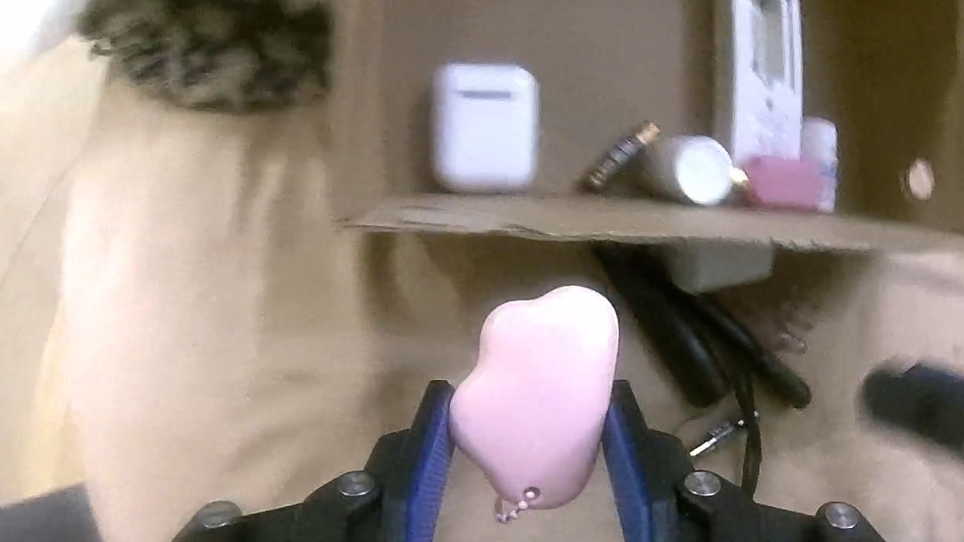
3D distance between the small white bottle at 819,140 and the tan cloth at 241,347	11in
